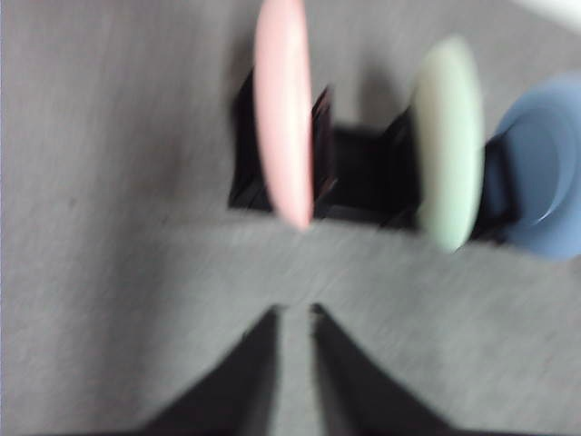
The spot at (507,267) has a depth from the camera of 517 mm.
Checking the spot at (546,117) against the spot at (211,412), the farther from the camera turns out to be the spot at (546,117).
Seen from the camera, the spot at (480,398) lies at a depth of 439 mm.
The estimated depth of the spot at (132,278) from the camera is 335 mm.
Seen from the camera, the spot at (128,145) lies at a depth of 365 mm.
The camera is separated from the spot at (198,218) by 373 mm.
